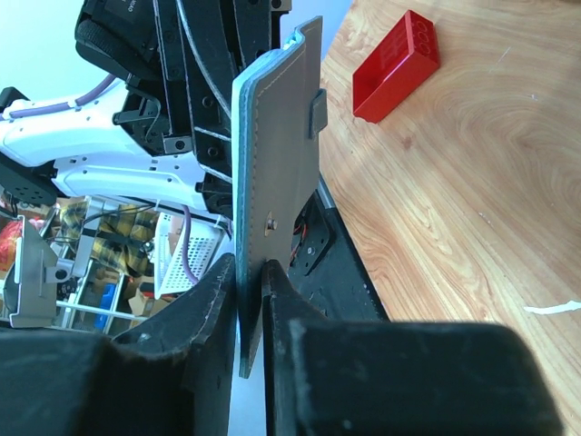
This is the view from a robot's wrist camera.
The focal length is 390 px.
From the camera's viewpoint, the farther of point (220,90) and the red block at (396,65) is the red block at (396,65).
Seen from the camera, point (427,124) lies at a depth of 14.7 in.
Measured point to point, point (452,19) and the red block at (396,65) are 2.5 in apart.
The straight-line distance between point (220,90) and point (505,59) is 9.3 in.
